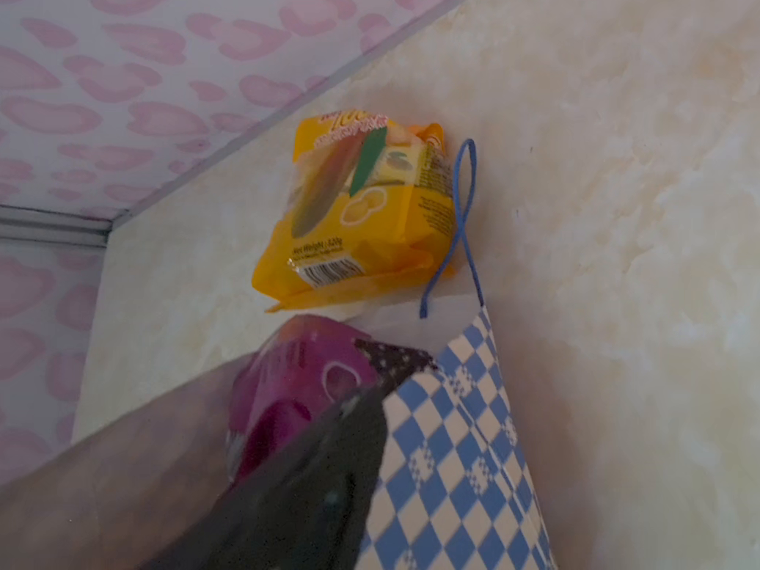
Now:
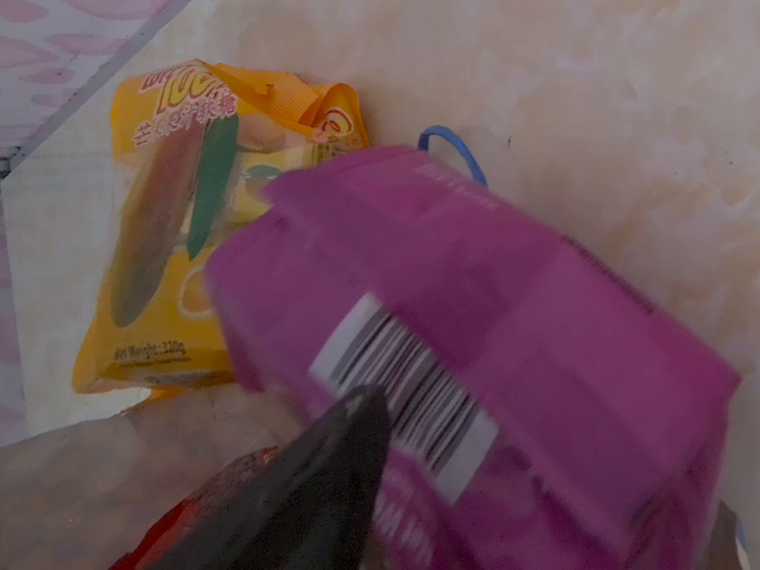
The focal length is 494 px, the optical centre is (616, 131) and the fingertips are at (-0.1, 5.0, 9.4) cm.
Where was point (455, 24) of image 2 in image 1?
[505, 92]
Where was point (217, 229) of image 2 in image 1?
[368, 183]
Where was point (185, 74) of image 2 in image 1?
[351, 111]
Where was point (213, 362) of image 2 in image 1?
[357, 249]
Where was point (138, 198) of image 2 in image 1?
[316, 172]
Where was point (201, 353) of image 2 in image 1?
[351, 243]
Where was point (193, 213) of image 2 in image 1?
[353, 175]
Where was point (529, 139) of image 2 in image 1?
[543, 147]
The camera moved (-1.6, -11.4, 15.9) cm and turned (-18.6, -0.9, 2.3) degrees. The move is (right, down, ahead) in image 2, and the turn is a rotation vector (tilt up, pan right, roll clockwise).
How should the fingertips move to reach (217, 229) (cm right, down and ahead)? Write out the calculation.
In image 1: (368, 183)
Lens distortion: small
Without the rotation = (368, 183) rotated by (18.6, 0.9, -2.3) degrees = (373, 31)
Disparity in y = 31 - 229 = -198 px
Pixels from centre = 31 - 131 = -100 px
Depth = (focal length × move down - pixels from centre × move ahead) / disparity = (494 × (-11.4) - (-100) × 15.9) / (-198) = (-5631.6 - (-1590)) / (-198) = -4041.6 / (-198) = 20.4 cm
Right of the camera ≈ -16.5 cm
Down from the camera ≈ 3.8 cm
Offset = (right, down, depth) - fingertips = (-16.5, 3.8, 20.4) - (-0.1, 5.0, 9.4) = (-16.4, -1.2, 11.0) cm
Between the fingers? no
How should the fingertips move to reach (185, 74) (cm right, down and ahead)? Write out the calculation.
In image 1: (351, 111)
Lens distortion: small
Without the rotation = (351, 111) rotated by (18.6, 0.9, -2.3) degrees = (340, -45)
Disparity in x = 340 - 185 = 155 px
Pixels from centre = 340 - 616 = -276 px
Depth = (focal length × move right - pixels from centre × move ahead) / disparity = (494 × (-1.6) - (-276) × 15.9) / 155 = (-790.4 - (-4388.4)) / 155 = 3598 / 155 = 23.2 cm
Right of the camera ≈ -20.3 cm
Down from the camera ≈ -2.5 cm
Offset = (right, down, depth) - fingertips = (-20.3, -2.5, 23.2) - (-0.1, 5.0, 9.4) = (-20.2, -7.5, 13.8) cm
Between the fingers? no
